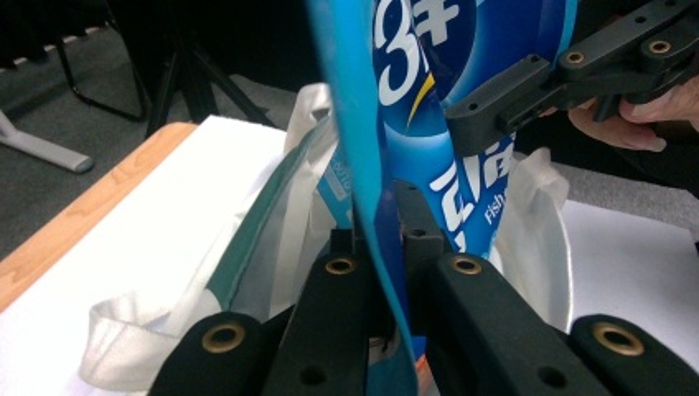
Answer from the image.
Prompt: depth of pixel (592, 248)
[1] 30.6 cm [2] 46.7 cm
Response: 1

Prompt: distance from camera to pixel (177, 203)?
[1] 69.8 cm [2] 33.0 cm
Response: 2

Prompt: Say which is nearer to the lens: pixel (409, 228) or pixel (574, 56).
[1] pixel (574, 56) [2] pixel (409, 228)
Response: 2

